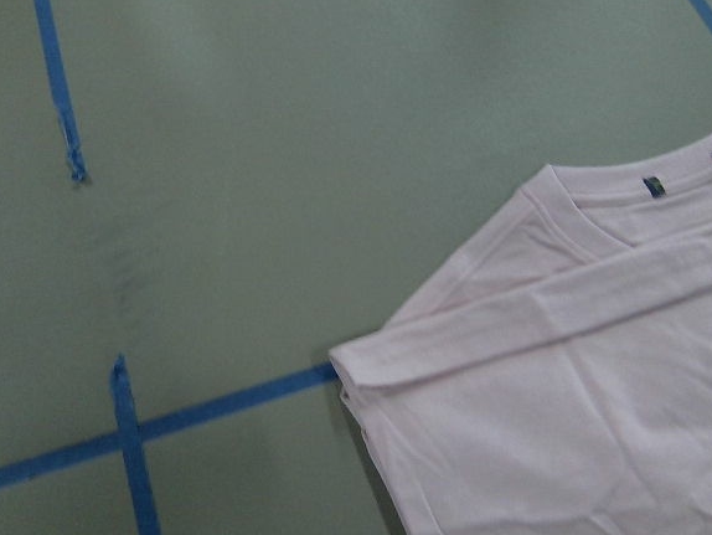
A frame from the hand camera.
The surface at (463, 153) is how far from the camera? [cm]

33.5 cm

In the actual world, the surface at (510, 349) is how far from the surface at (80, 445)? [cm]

22.0 cm

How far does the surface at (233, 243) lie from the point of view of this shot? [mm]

315 mm

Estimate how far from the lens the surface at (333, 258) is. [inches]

12.3 in

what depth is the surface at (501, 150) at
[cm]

33.6 cm

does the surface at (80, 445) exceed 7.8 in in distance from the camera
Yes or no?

Yes

